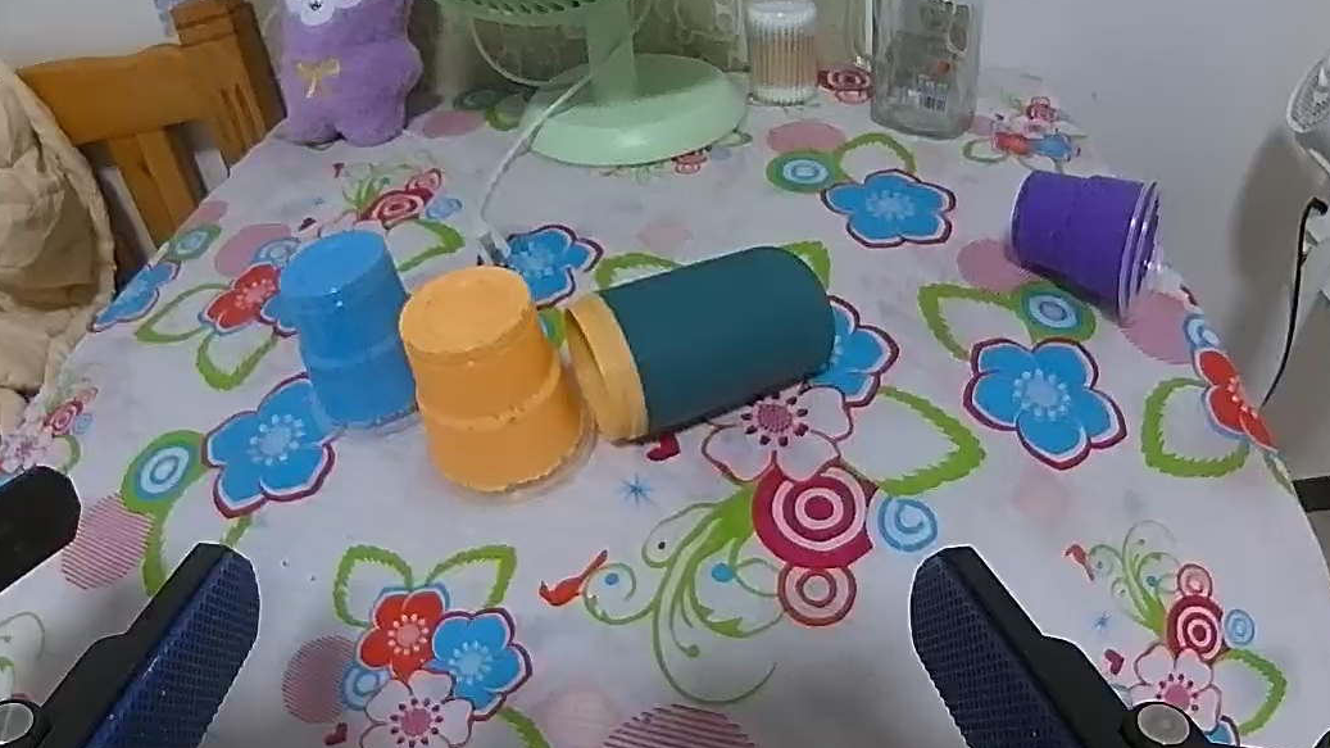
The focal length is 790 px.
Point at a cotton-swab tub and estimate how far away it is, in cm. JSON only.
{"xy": [782, 50], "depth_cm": 57.0}
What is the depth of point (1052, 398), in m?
0.321
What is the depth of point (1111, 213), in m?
0.328
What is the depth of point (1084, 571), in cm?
25.0
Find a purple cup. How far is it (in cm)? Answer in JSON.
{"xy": [1090, 236], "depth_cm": 33.9}
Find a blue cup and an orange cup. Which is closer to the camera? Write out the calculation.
Blue cup: pixel (353, 332), depth: about 34.0 cm
Orange cup: pixel (494, 384), depth: about 29.6 cm
Depths: 29.6 < 34.0
Closer: orange cup
